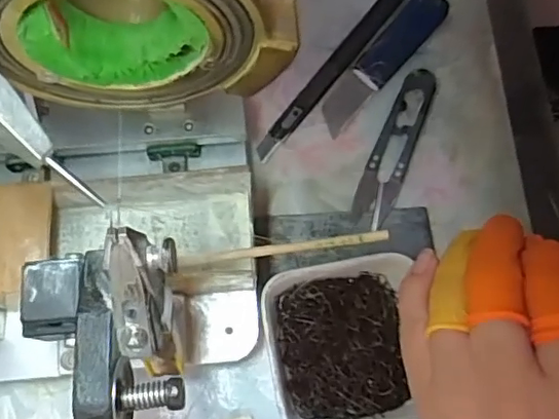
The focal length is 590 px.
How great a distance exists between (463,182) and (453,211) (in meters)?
0.02

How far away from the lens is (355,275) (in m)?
0.30

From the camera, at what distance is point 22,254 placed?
0.848ft

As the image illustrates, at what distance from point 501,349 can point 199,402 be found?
0.17 meters

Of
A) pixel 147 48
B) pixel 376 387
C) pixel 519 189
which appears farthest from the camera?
pixel 519 189

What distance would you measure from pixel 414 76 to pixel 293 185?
0.312 ft

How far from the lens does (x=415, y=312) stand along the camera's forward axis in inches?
8.76

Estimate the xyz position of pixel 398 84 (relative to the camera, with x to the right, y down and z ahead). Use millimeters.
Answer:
(69, -73, 346)

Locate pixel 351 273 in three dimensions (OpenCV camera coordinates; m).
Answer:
(0.037, 0.033, 0.303)

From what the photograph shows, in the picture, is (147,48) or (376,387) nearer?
(147,48)

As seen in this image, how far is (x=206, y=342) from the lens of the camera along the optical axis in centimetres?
28.8

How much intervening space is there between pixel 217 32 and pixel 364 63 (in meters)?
0.17

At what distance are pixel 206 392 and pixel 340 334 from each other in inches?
2.99

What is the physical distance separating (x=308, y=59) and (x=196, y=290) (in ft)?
0.51

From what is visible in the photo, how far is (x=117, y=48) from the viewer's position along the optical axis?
0.698ft

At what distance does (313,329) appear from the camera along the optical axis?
0.29m

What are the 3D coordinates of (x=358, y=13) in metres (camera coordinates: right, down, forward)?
(0.048, -0.118, 0.357)

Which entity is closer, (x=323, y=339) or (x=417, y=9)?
(x=323, y=339)

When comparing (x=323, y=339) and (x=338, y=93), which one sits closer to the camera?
(x=323, y=339)

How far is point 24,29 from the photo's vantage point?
0.18 meters

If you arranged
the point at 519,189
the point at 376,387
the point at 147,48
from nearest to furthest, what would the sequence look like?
the point at 147,48
the point at 376,387
the point at 519,189

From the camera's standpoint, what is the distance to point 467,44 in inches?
14.08

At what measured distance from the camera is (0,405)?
301 mm
